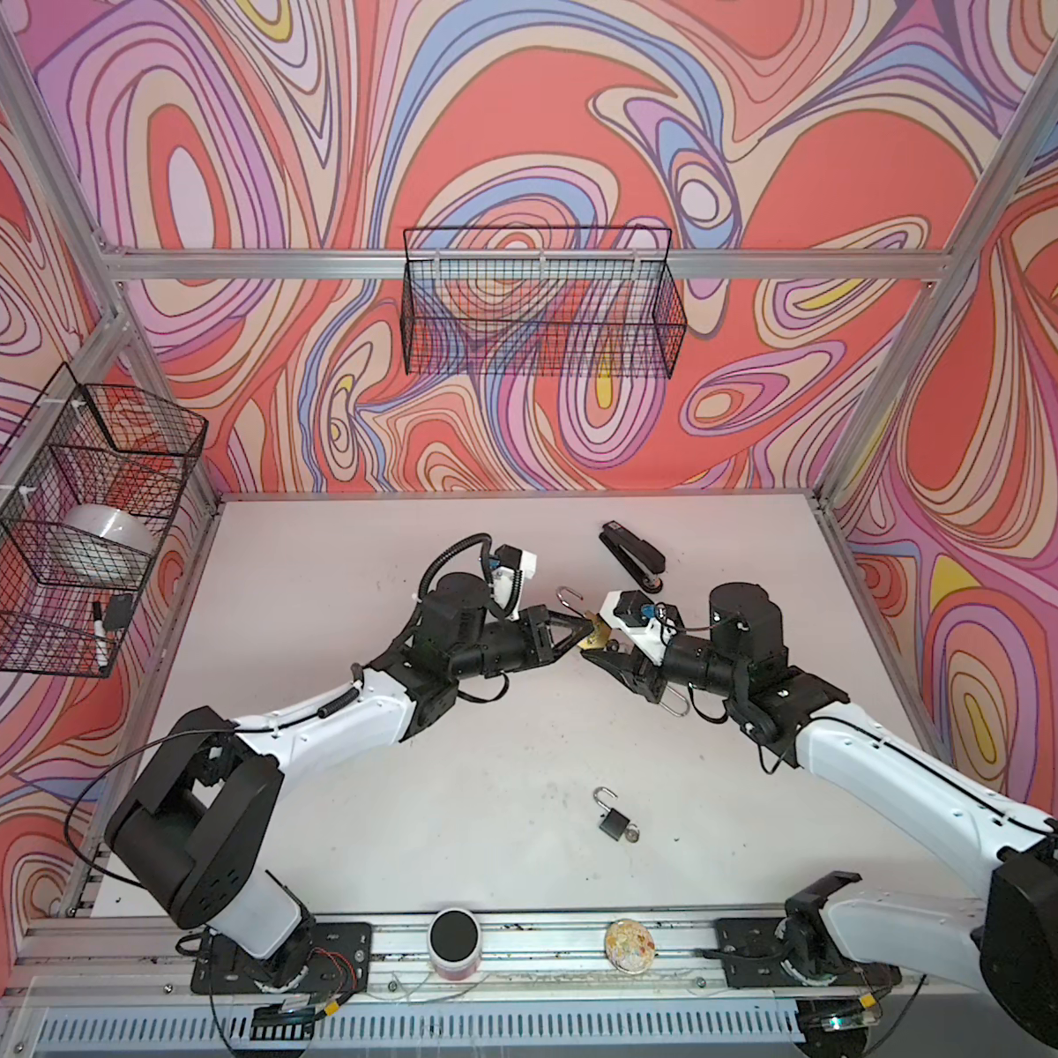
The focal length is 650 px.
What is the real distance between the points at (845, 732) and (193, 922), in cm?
53.2
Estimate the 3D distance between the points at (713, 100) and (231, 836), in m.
0.963
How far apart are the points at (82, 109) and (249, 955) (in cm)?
97.3
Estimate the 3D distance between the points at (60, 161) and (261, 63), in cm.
28.4
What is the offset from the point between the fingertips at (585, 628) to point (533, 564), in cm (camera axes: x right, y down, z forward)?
-6.6, -7.9, -2.0
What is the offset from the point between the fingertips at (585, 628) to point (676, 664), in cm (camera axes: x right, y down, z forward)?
8.6, 3.0, -8.9
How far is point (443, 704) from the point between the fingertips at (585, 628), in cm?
22.4
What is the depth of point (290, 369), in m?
1.080
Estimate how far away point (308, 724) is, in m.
0.520
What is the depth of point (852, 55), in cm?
77.6
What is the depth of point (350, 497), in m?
1.280
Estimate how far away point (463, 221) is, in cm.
91.3
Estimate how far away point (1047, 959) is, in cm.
40.3
